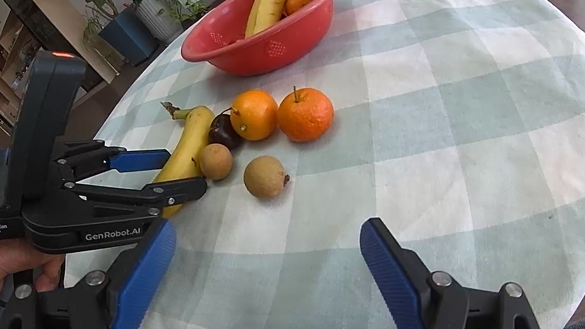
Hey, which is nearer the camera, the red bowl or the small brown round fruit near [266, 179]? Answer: The small brown round fruit
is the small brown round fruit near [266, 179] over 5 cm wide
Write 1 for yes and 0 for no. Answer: 0
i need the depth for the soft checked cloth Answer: 14 cm
